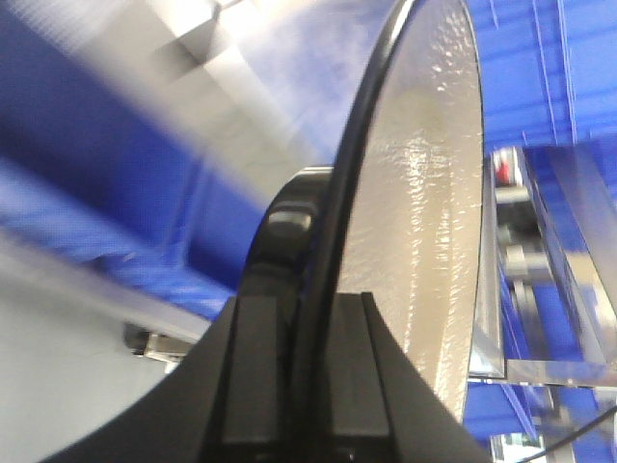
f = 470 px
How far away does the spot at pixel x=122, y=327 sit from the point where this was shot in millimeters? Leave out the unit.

1289

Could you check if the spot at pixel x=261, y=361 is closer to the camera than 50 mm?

no

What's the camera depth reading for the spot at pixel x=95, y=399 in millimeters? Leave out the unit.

1195

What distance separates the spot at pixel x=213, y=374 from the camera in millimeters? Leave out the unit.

80

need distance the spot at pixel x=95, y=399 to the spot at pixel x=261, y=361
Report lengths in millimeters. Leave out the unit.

1295

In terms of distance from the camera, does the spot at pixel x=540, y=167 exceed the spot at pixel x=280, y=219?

yes

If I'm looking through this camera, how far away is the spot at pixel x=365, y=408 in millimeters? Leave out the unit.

74

